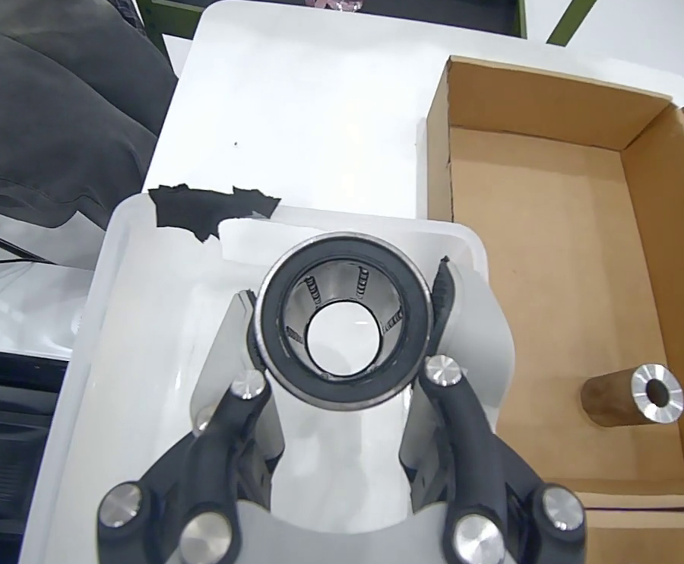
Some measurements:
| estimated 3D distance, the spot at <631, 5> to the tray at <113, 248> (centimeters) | 240.5 |
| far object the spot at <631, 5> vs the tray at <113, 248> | spot at <631, 5> |
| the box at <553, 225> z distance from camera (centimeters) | 31.2 |
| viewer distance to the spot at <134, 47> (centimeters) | 47.8 |
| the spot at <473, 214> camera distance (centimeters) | 31.2 |
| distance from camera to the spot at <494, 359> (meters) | 0.096 |
